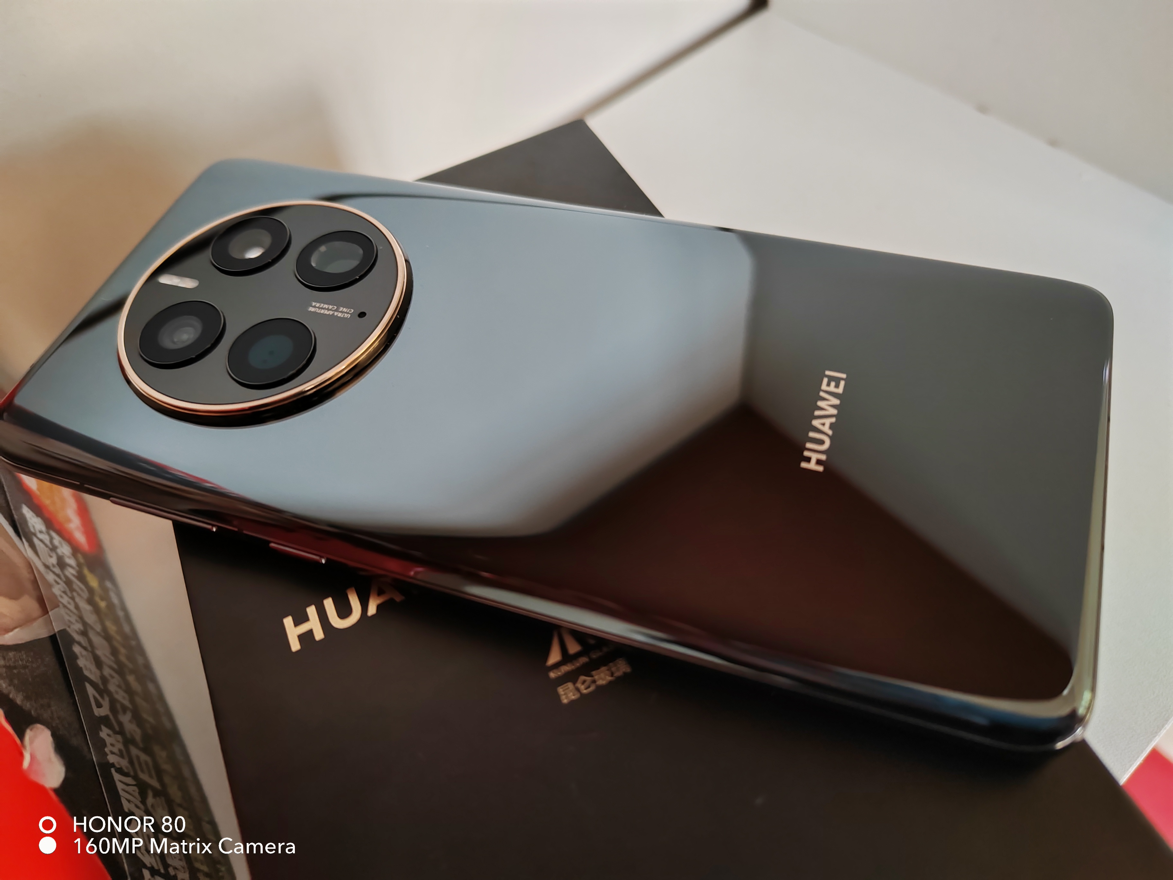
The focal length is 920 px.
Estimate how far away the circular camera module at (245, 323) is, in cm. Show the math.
Edge pixels: (120, 366), (404, 254)
Physical size ≈ 5.0 cm
Size in the image = √((404 - 120)² + (366 - 254)²) = 305 px
Depth = focal length · physical size / size in the image = 920 · 5.0 / 305 = 15.1 cm
